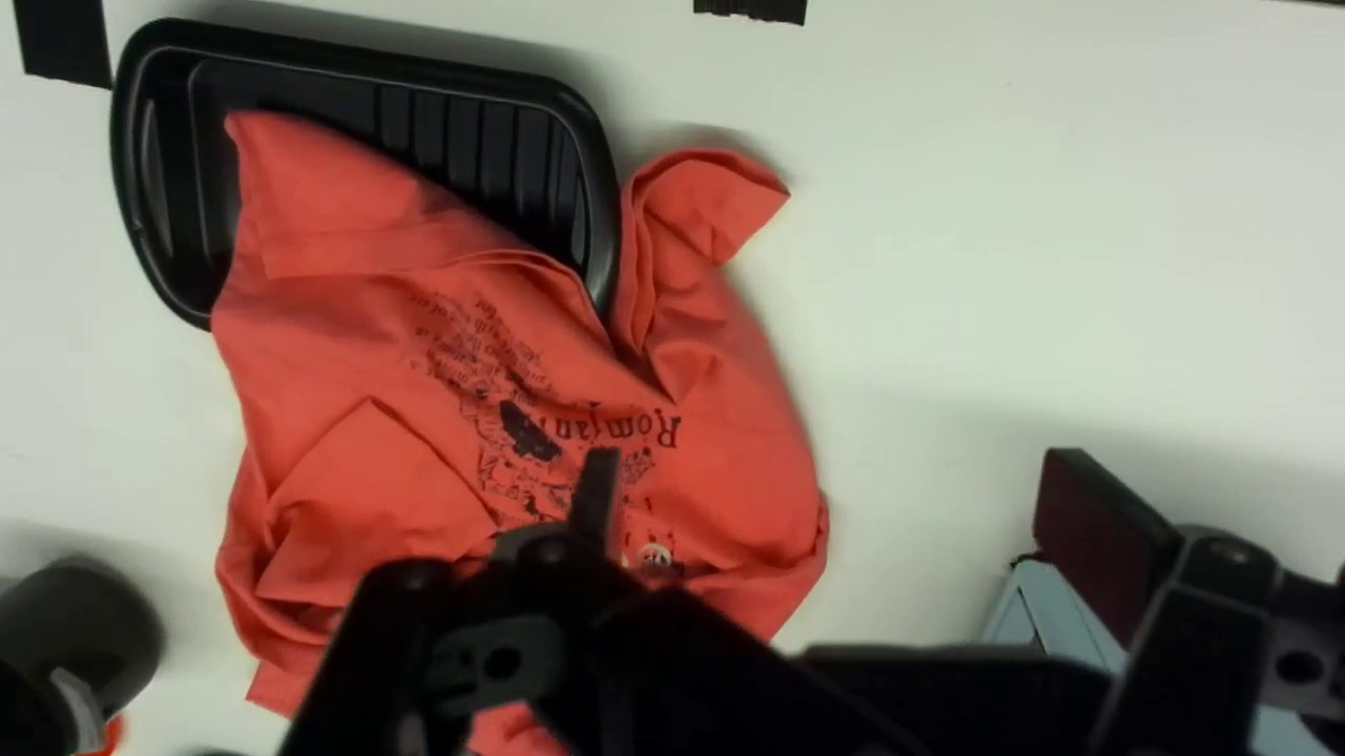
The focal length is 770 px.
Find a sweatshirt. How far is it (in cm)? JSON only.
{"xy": [724, 432], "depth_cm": 39.5}
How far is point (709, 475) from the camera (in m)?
0.409
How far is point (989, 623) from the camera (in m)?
0.417
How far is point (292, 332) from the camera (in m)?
0.401
